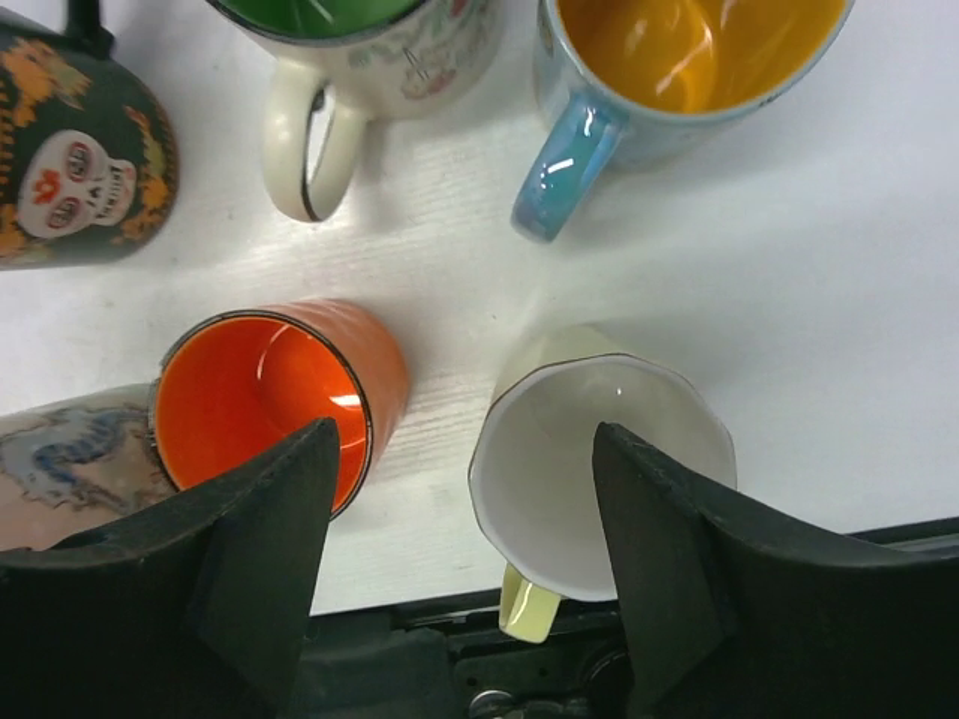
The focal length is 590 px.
With the green mug located at column 87, row 149 and the yellow handle compared, the object at the greater distance from the fingertips is the green mug.
Side of the gripper the cream mug located at column 397, row 66 is on (as seen in the image): left
the on-screen vertical direction for getting the cream mug located at column 397, row 66 to the yellow handle is down
